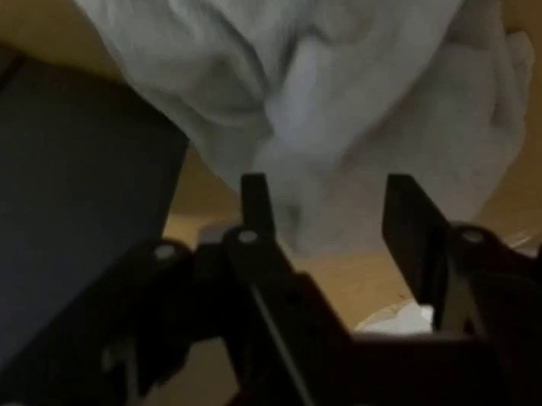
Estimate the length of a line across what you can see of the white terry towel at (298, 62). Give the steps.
Physical span ~ 18.5 cm
Edge pixels: (117, 62), (530, 62)
Apparent span = 530 - 117 = 413 px
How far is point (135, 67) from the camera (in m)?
0.240
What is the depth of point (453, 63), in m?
0.226
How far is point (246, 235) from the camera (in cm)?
12.7
